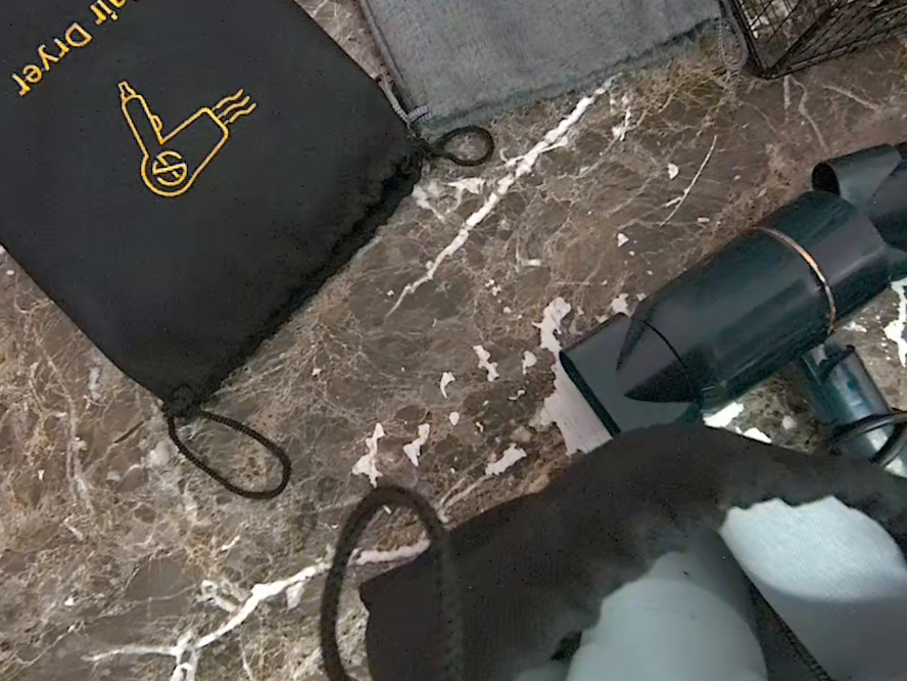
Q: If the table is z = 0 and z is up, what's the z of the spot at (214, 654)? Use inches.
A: 0.0 in
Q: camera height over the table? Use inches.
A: 14.6 in
